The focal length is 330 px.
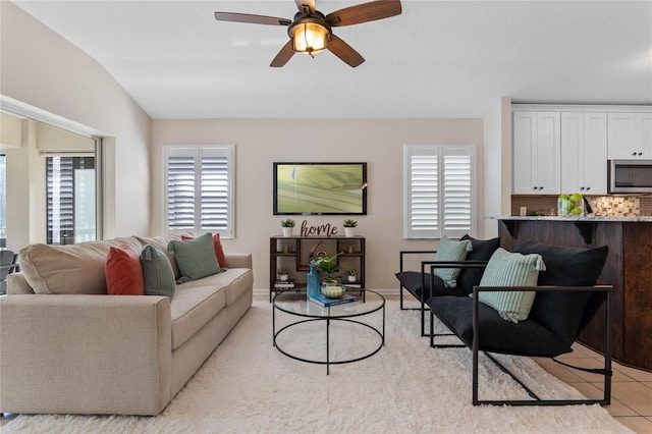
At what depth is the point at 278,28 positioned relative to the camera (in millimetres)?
2990

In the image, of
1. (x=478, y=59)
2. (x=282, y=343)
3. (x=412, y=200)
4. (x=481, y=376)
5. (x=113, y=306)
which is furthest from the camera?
(x=412, y=200)

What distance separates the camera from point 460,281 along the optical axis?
3.10 m

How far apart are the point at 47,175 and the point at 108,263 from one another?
5.68 feet

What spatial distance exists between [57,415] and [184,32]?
9.79 feet

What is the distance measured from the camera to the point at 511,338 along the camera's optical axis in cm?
186

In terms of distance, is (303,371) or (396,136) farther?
(396,136)

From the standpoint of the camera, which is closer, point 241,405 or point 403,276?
point 241,405

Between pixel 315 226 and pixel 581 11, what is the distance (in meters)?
3.46

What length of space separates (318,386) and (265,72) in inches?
124

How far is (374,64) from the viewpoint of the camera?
11.5 feet

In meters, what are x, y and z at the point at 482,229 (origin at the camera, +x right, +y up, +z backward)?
(2.19, -0.18, -4.64)

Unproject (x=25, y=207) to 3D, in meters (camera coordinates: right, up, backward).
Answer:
(-2.59, 0.08, -2.86)

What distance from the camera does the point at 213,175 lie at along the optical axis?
15.2ft

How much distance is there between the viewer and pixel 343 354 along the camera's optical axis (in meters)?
2.53

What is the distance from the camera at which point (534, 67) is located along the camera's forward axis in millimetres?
3510

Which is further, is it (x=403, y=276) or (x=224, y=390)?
(x=403, y=276)

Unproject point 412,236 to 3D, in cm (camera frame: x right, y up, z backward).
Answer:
(119, -28, -461)

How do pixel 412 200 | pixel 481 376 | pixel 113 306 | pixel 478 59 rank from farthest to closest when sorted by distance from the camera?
pixel 412 200 → pixel 478 59 → pixel 481 376 → pixel 113 306

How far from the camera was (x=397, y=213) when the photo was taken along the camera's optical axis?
4.63 m

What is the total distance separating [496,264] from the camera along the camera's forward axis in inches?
89.9

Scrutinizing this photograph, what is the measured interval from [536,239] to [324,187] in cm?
256

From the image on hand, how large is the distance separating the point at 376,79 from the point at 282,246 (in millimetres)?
2448
